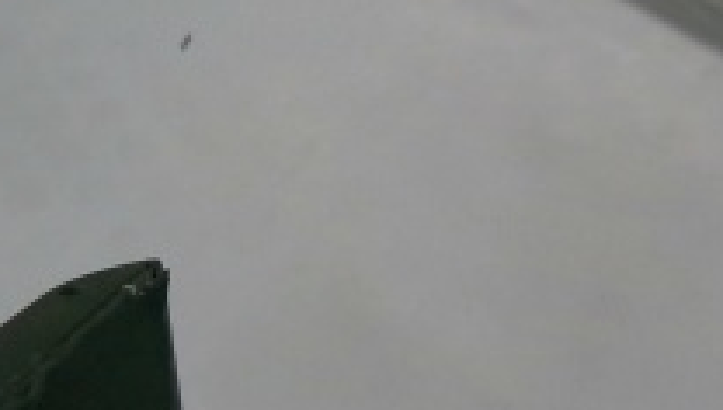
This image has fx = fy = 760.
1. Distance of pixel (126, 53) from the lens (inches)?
~9.7 inches.
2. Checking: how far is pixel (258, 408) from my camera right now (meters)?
~0.169 meters.
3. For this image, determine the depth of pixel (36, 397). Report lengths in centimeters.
~6.7 centimeters.
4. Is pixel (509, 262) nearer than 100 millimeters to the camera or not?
No.
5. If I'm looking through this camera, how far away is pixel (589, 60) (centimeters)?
~22.0 centimeters.
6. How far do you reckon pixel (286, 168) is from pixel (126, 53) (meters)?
~0.073 meters.
